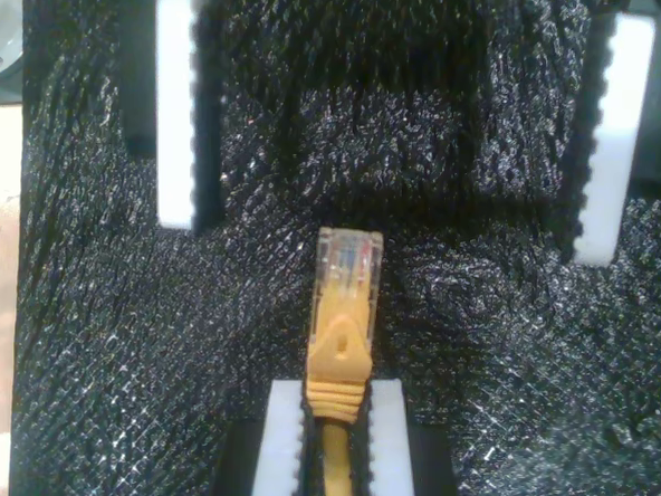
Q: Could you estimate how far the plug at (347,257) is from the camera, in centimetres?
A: 12.3cm
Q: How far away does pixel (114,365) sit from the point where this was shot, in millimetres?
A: 406mm
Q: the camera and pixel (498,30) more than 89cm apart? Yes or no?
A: no
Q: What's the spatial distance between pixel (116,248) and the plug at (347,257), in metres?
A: 0.318m
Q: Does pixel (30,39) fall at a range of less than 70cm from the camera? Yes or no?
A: yes
